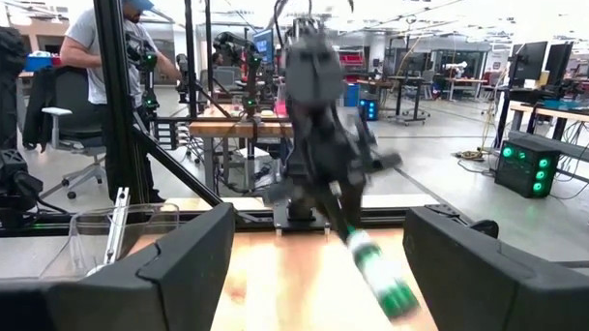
Compare the depth of the surface at (510, 103) and the surface at (499, 248). Which is farther? Reply in plain English.
Measured from the camera, the farther of the surface at (510, 103) and the surface at (499, 248) is the surface at (510, 103).
Need to know how much deeper the surface at (418, 140) is than the surface at (230, 216). Reply in plain English.
The surface at (418, 140) is farther from the camera than the surface at (230, 216) by 4817 mm.
Out of the surface at (432, 233) and the surface at (531, 97), which one is the farther away? Reply in plain English.
Of the pair the surface at (432, 233) and the surface at (531, 97), the one farther out is the surface at (531, 97).
Depth to the surface at (364, 251), please. Reply in plain English.
The camera is separated from the surface at (364, 251) by 362 mm.
